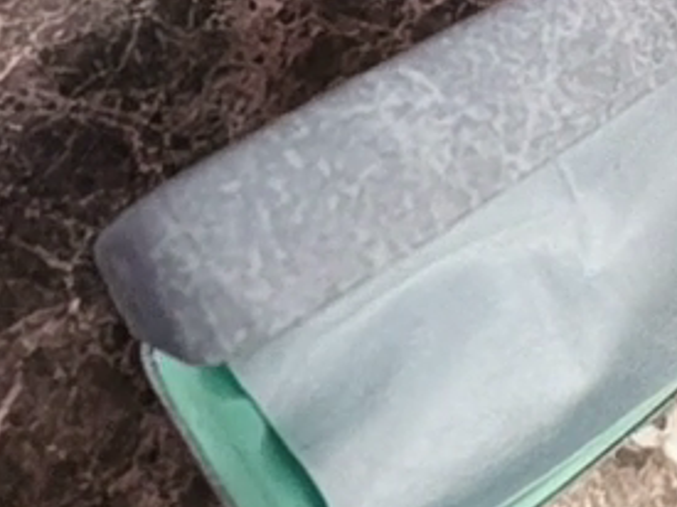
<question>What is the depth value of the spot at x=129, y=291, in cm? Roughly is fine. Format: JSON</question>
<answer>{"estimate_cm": 8}</answer>
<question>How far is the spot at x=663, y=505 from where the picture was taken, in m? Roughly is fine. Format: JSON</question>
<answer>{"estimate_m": 0.17}</answer>
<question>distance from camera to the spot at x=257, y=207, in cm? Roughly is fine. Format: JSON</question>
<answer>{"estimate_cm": 7}</answer>
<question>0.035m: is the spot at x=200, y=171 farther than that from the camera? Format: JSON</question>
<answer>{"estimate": true}</answer>
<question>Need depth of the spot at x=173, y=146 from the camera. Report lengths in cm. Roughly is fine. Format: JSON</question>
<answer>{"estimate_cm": 16}</answer>
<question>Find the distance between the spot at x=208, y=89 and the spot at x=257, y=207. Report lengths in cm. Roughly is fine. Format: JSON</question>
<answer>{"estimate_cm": 10}</answer>
